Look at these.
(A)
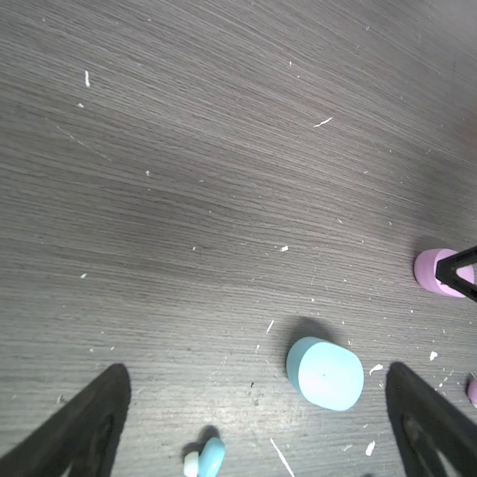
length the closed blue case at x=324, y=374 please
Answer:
61 millimeters
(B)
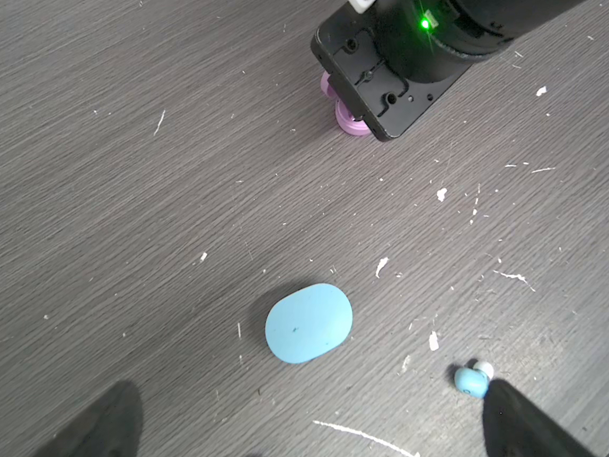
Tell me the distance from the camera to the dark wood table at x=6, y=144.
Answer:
294 millimeters
